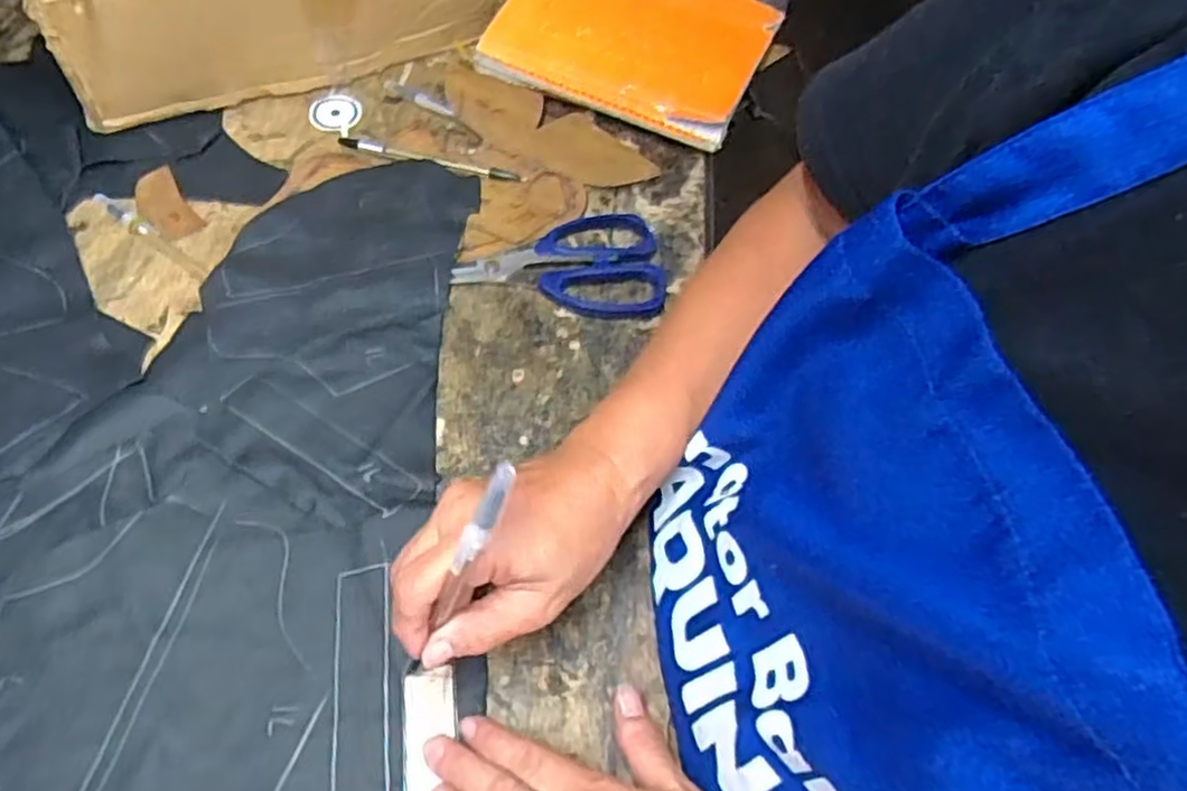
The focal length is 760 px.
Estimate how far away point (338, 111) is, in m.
0.59
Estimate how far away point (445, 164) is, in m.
0.55
